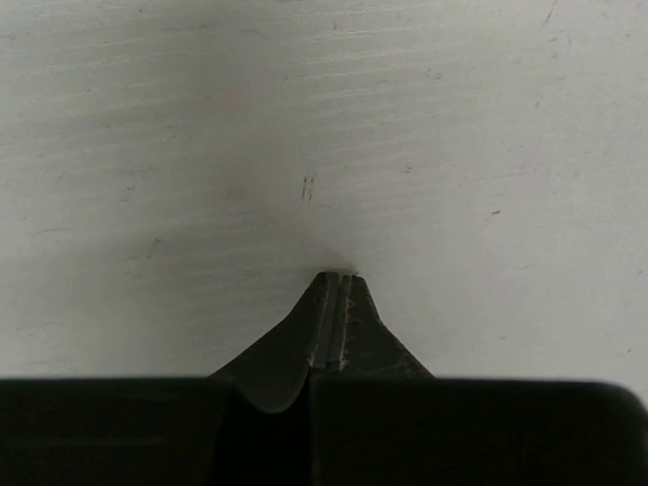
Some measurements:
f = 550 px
[request] So how far away from us is the spot at pixel 629,161 in this picture? Roughly is fine.
[reply] 6 inches
[request] Which is at less depth: the spot at pixel 35,91 or the spot at pixel 373,354?
[reply] the spot at pixel 373,354
[request] The spot at pixel 486,17 is how far from the camera? Roughly is fine.
[reply] 5 inches
[request] The spot at pixel 309,313 is how far from the camera? Roughly is fine.
[reply] 4 inches
